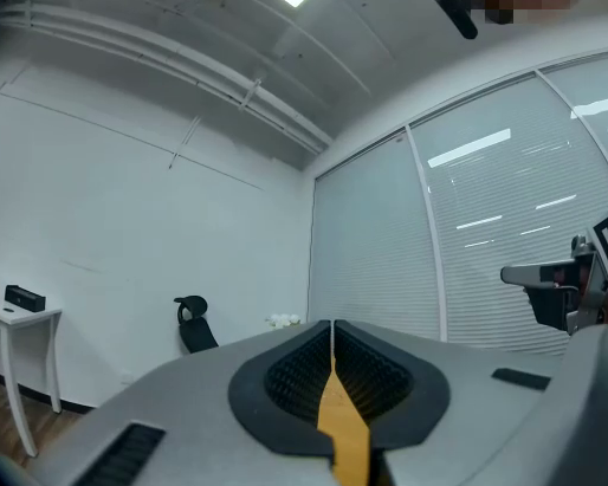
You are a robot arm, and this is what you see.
For the point at x=480, y=229 versus the point at x=385, y=173, closer to the camera is the point at x=480, y=229.
The point at x=228, y=201 has a depth from the camera of 1.58 metres.
The point at x=422, y=280 lies at roughly 0.85 metres from the camera.
The point at x=219, y=170 is at a depth of 1.57 metres.
